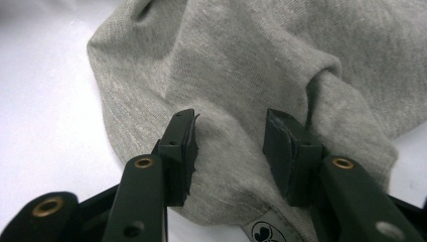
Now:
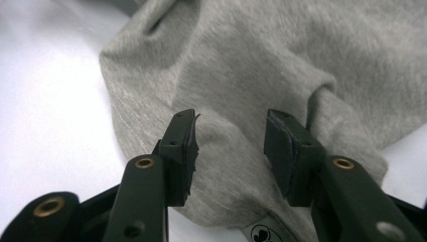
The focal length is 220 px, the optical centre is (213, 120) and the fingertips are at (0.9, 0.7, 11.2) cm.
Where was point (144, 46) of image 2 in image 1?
[133, 34]
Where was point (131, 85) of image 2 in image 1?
[121, 76]
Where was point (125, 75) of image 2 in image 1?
[115, 66]
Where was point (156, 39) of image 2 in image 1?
[146, 26]
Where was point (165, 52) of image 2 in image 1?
[157, 41]
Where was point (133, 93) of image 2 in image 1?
[123, 85]
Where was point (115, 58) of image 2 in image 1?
[104, 49]
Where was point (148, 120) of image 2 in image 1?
[140, 114]
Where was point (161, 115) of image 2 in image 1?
[154, 109]
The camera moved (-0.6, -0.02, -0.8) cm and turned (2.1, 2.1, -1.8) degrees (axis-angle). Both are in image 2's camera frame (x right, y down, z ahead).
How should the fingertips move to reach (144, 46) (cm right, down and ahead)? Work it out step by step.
Match in image 1: (133, 34)
Lens distortion: small
With the camera's turn undone = (133, 34) rotated by (-2.1, -2.1, 1.8) degrees = (128, 39)
Shift in x = 128 − 144 = -16 px
Pixels from centre = 128 − 213 = -85 px
Depth = (focal length × move right − pixels from centre × move ahead) / shift = (220 × (-0.6) − (-85) × (-0.8)) / (-16) = (-132 − 68) / (-16) = -200 / (-16) = 12.5 cm
Right of the camera = (x − centre x) × depth / focal length = (144 − 213) × 12.5 / 220 = -3.9 cm
Down from the camera = (y − centre y) × depth / focal length = (46 − 120) × 12.5 / 220 = -4.2 cm
From the fingertips = (right, down, depth) − fingertips = (-3.9, -4.2, 12.5) − (0.9, 0.7, 11.2) = (-4.8, -4.9, 1.3) cm
If I closed now, would that point be between the fingertips? no
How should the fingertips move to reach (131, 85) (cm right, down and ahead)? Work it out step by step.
Match in image 1: (121, 76)
Lens distortion: small
With the camera's turn undone = (121, 76) rotated by (-2.1, -2.1, 1.8) degrees = (113, 81)
Shift in x = 113 − 131 = -18 px
Pixels from centre = 113 − 213 = -100 px
Depth = (focal length × move right − pixels from centre × move ahead) / shift = (220 × (-0.6) − (-100) × (-0.8)) / (-18) = (-132 − 80) / (-18) = -212 / (-18) = 11.8 cm
Right of the camera = (x − centre x) × depth / focal length = (131 − 213) × 11.8 / 220 = -4.4 cm
Down from the camera = (y − centre y) × depth / focal length = (85 − 120) × 11.8 / 220 = -1.9 cm
From the fingertips = (right, down, depth) − fingertips = (-4.4, -1.9, 11.8) − (0.9, 0.7, 11.2) = (-5.3, -2.6, 0.6) cm
If I closed now, would that point be between the fingertips? no
